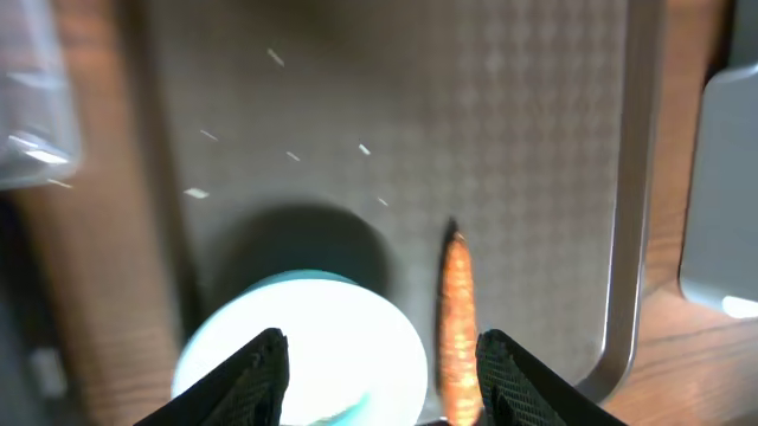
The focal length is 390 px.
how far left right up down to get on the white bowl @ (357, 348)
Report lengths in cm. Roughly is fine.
The sideways and vertical offset from the gripper's axis to the white bowl is 2 cm left and 11 cm down.

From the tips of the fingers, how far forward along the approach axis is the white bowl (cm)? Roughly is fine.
Measured along the approach axis, the fingertips are short of the white bowl by 11 cm.

